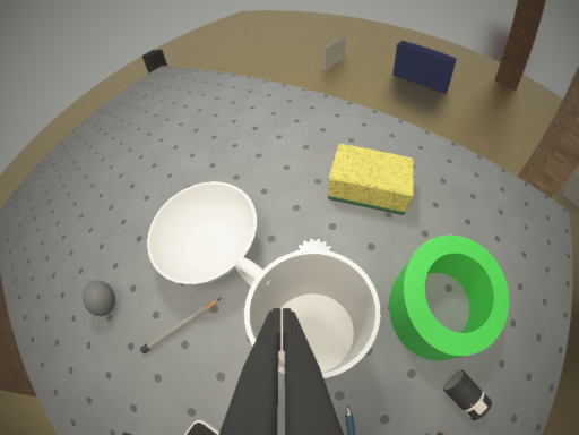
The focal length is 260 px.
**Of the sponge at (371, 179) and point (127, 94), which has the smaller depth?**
The sponge at (371, 179) is closer.

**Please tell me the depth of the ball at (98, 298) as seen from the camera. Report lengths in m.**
Estimated at 0.221 m.

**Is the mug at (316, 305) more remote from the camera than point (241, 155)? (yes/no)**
No

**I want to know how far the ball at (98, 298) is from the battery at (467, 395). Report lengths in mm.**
Roughly 378 mm.

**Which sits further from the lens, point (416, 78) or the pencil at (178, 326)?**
Point (416, 78) is further.

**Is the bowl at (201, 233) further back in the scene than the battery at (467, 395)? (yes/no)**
Yes

